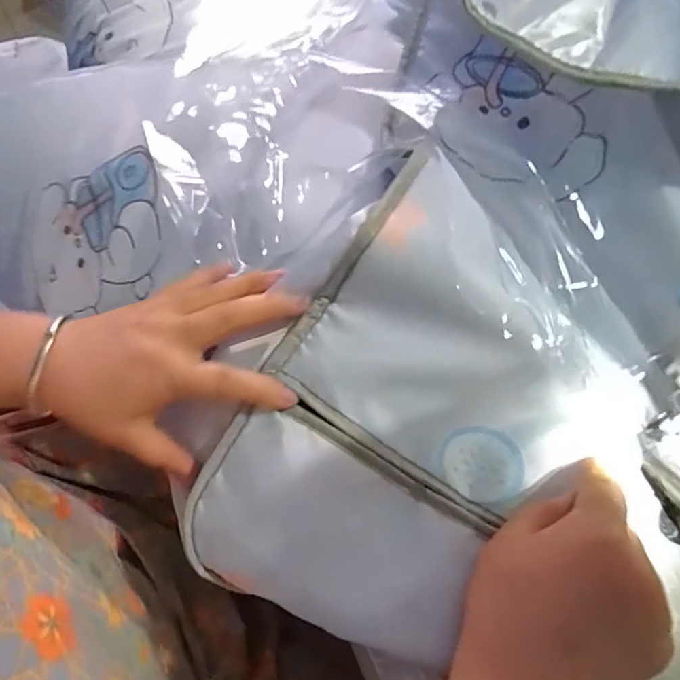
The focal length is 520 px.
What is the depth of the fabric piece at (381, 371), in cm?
29.6
